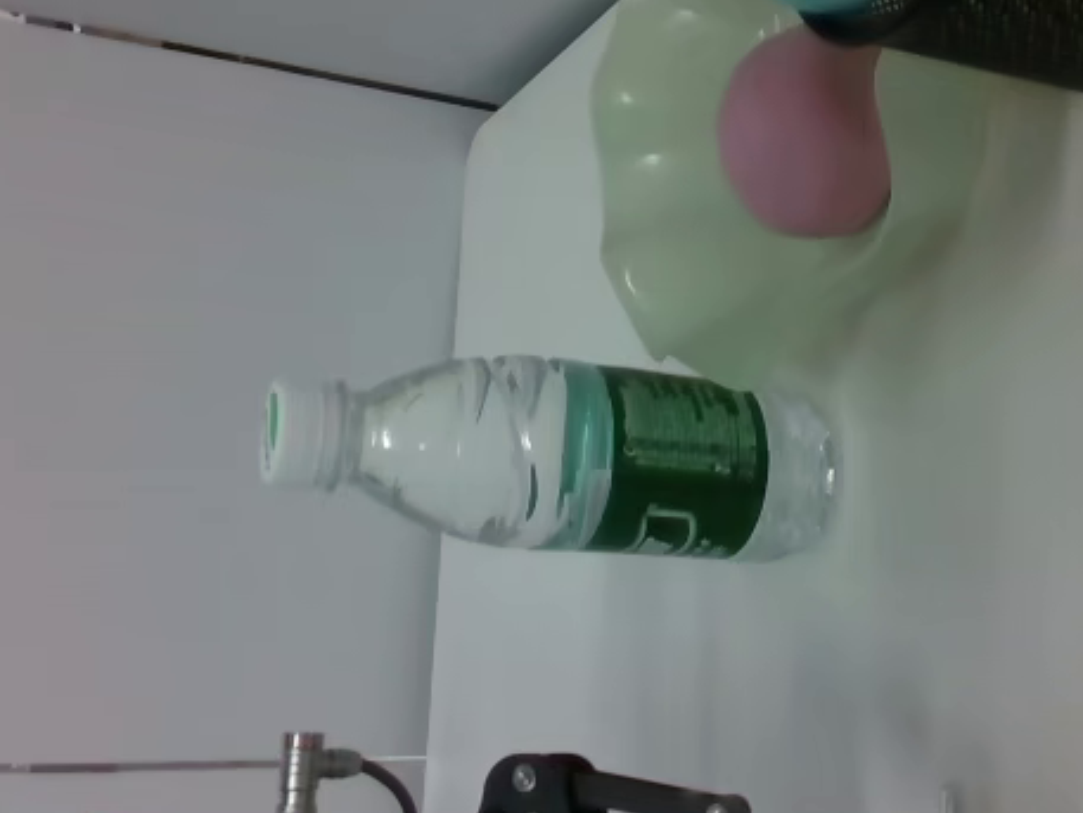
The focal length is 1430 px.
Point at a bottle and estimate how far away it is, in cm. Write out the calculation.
Location: (520, 451)
Opposite edges: (266, 429), (835, 480)
Apparent size = √((835 − 266)² + (480 − 429)²) = 571 px
Real size ≈ 17.8 cm
Depth = focal length × real size / apparent size = 1430 × 17.8 / 571 = 44.6 cm
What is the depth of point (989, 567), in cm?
39.2
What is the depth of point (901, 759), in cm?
41.8
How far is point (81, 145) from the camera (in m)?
0.802
